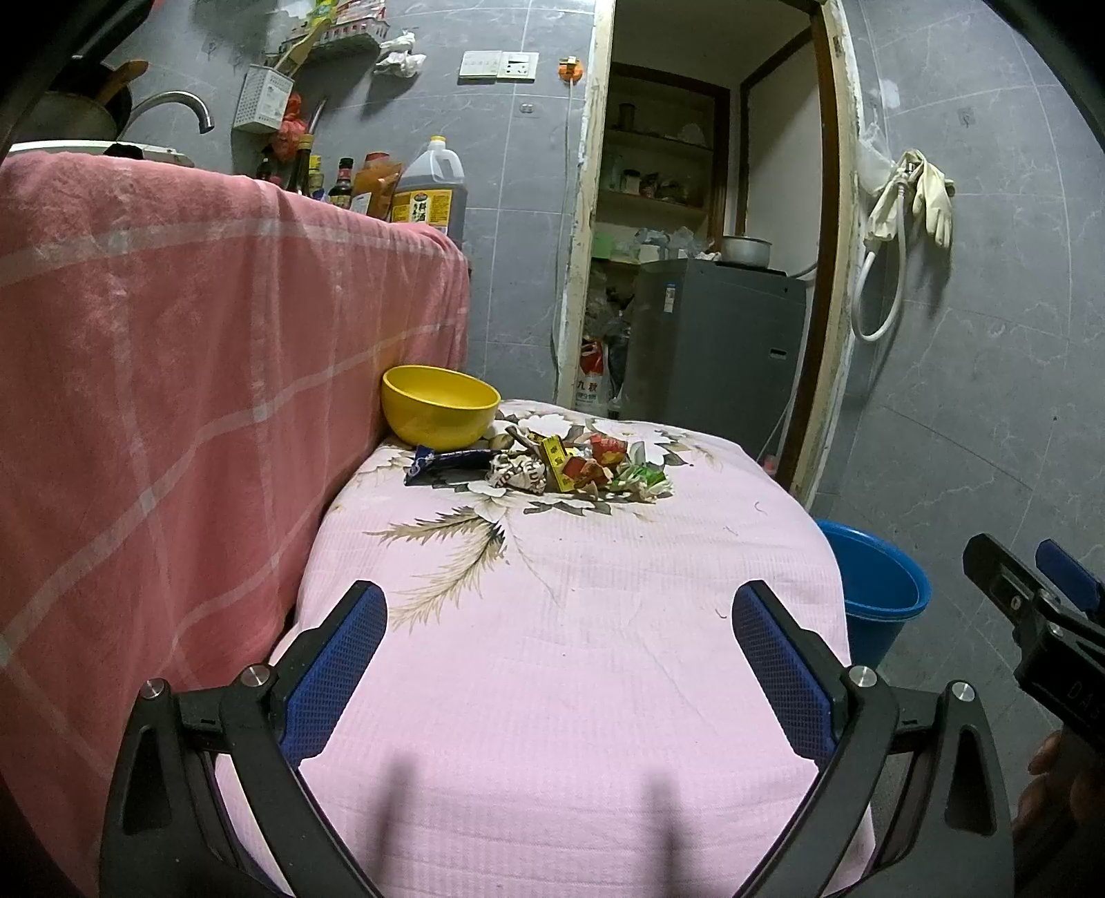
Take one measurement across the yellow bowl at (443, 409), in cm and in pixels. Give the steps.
True span: about 12.2 cm
Opposite edges: (381, 395), (491, 421)
Apparent span = sqrt((491 - 381)^2 + (421 - 395)^2) = 113 px
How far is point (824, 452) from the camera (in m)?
1.006
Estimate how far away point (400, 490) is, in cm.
34.7
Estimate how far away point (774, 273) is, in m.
1.180
